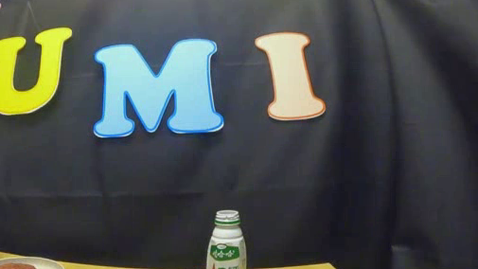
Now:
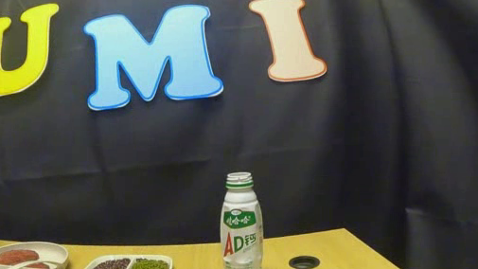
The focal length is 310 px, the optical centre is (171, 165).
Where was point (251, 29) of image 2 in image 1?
[255, 66]
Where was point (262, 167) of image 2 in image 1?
[255, 203]
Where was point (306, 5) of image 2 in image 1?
[310, 42]
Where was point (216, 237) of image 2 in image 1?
[203, 266]
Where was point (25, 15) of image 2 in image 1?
[39, 37]
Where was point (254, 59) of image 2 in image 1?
[255, 96]
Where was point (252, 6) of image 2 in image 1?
[258, 42]
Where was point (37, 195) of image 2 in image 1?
[39, 213]
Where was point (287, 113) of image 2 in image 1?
[283, 151]
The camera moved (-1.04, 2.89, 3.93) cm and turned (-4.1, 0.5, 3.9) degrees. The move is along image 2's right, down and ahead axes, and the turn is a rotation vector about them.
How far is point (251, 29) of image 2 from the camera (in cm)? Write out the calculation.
Same point in image 1: (255, 66)
Lens distortion: too large to triangulate
Depth by eye ≈ 71.5 cm
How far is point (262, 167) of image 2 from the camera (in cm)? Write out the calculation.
Same point in image 1: (255, 203)
Lens distortion: too large to triangulate
Depth by eye ≈ 72.9 cm
